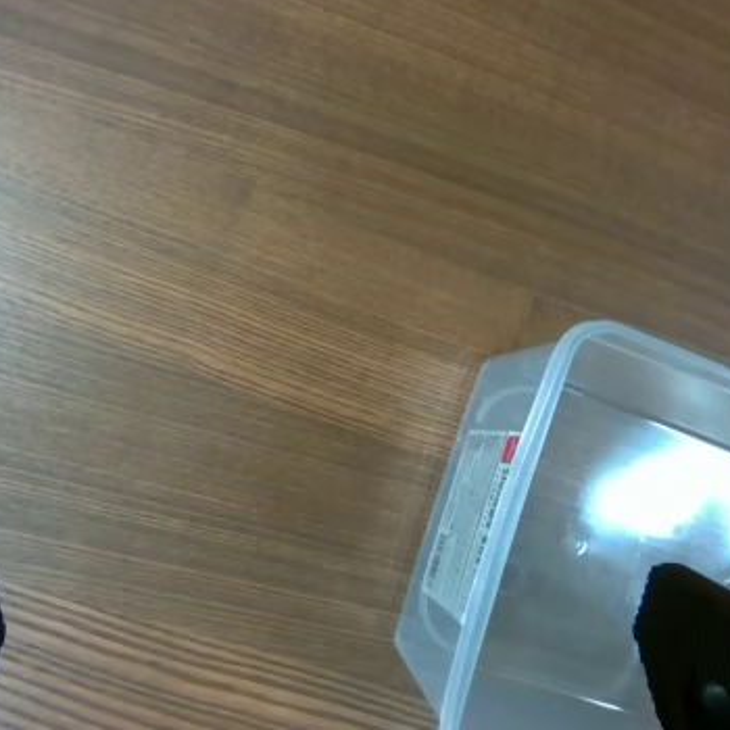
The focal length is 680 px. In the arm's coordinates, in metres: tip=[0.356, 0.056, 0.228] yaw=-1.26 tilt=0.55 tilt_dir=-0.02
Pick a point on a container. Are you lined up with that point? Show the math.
Container: at (641, 459)
Where the gripper would land: (225, 455)
Error right in the image ≈ 0.233 m
Error up in the image ≈ -0.004 m
Image right, in the arm's axes = (cos(yaw), sin(yaw)) = (cos(-1.26), sin(-1.26)) = (0.306, -0.952)
Image up, in the arm's axes = (-sin(yaw), cos(yaw)) = (0.952, 0.306)
Move = error right * image right + error up * image up = 0.233 * (0.306, -0.952) + (-0.004) * (0.952, 0.306) = (0.067, -0.223) m
Target = tip + move = (0.356, 0.056) + (0.067, -0.223) = (0.423, -0.167) m
Distance to move = sqrt(0.067^2 + (-0.223)^2) = 0.233 m
Lined up (within 0.02 m)? 0.233 >= 0.02, so no
